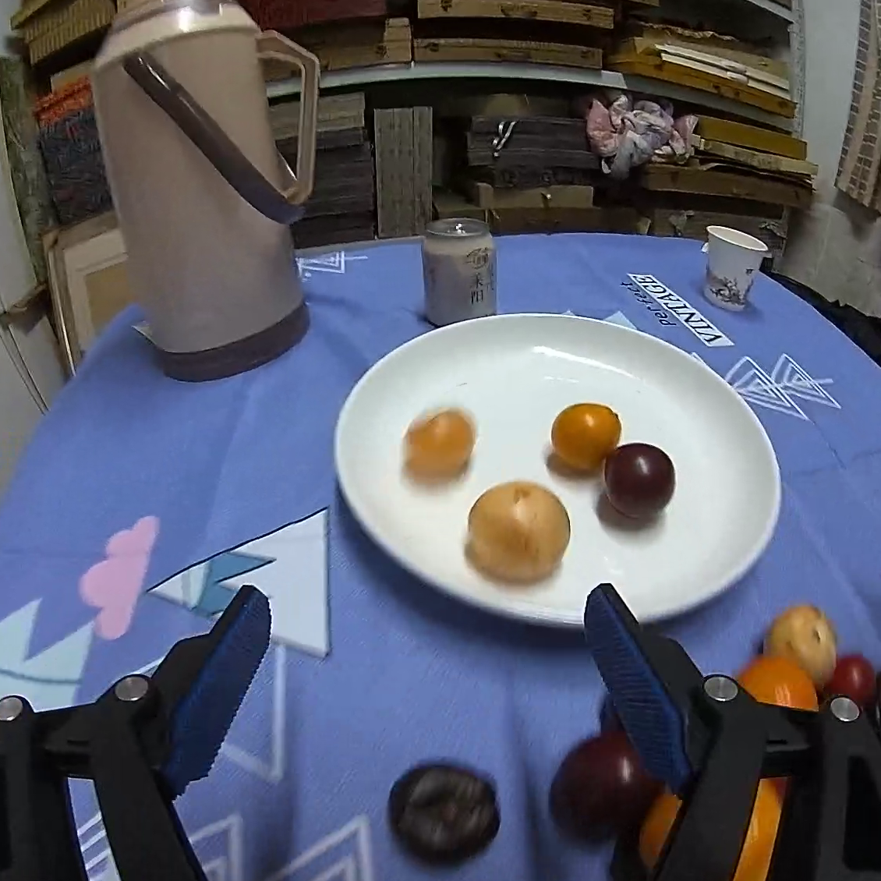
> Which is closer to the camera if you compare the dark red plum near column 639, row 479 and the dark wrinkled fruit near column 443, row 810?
The dark wrinkled fruit is in front.
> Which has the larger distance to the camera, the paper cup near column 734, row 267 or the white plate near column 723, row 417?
The paper cup lies farther out.
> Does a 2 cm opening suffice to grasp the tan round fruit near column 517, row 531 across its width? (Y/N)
N.
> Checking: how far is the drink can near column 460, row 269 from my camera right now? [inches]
Its depth is about 14.6 in.
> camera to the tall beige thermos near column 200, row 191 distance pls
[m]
Roughly 0.284 m.
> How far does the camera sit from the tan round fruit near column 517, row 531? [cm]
Somewhere near 19.7 cm.
